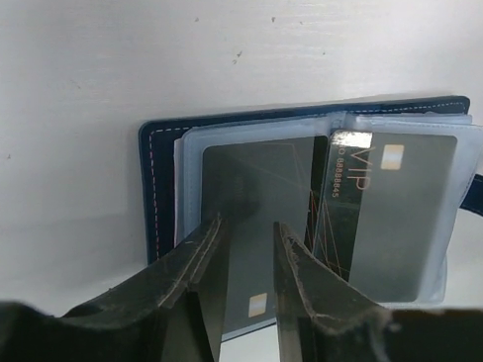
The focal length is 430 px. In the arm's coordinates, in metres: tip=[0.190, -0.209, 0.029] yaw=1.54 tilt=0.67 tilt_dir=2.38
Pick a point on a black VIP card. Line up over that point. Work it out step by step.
Black VIP card: pixel (388, 168)
Spot straight below the gripper: (230, 210)
Offset right in the picture ≈ 0.068 m
Offset up in the picture ≈ 0.008 m
Picture right, in the arm's axes = (cos(yaw), sin(yaw)) = (cos(1.54), sin(1.54)) = (0.031, 1.000)
Picture up, in the arm's axes = (-sin(yaw), cos(yaw)) = (-1.000, 0.031)
Move = offset right × picture right + offset up × picture up = 0.068 × (0.031, 1.000) + 0.008 × (-1.000, 0.031) = (-0.006, 0.068) m
New position = tip + move = (0.190, -0.209) + (-0.006, 0.068) = (0.184, -0.141) m
Length of the move = √((-0.006)² + 0.068²) = 0.068 m
Lined up already (within 0.02 m)? 0.068 ≥ 0.02, so no
